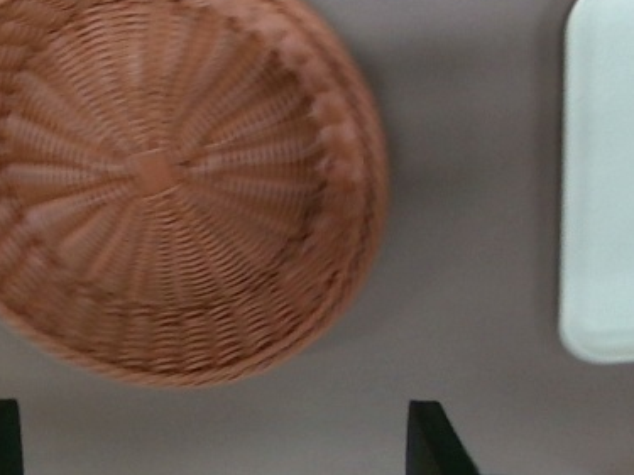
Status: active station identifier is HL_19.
Input: the surface at (621, 227) further from lens than the surface at (66, 2)
(Y/N)
Output: Y
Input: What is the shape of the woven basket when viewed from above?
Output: The woven basket is round.
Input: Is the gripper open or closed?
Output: Open
Input: Between the surface at (502, 80) and the surface at (289, 5), which is further from where the shot was taken? Answer in a sentence.
Output: Ranking the surface at (289, 5) and the surface at (502, 80) by depth, the farther comes out as the surface at (502, 80).
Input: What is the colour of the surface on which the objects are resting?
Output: Grey
Input: How far is the basket at (147, 158) from me, looking through this camera in inches? Answer in a sentence.
Output: Seen from the camera, the basket at (147, 158) lies at a depth of 16.9 in.
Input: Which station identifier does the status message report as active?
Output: The active station identifier is HL_19.
